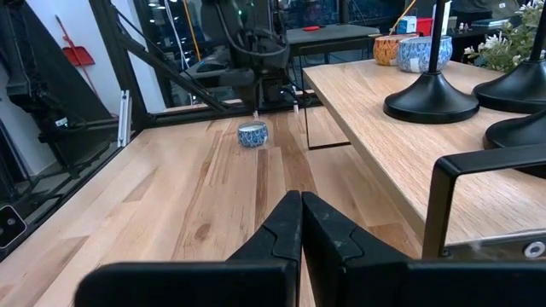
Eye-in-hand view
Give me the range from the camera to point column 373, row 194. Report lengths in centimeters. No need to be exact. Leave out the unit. 37
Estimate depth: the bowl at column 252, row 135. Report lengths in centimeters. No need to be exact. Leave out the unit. 54
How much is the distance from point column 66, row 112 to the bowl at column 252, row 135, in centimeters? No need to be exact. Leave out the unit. 61
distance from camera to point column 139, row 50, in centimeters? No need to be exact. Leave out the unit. 67
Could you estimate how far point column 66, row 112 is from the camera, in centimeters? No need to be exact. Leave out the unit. 79
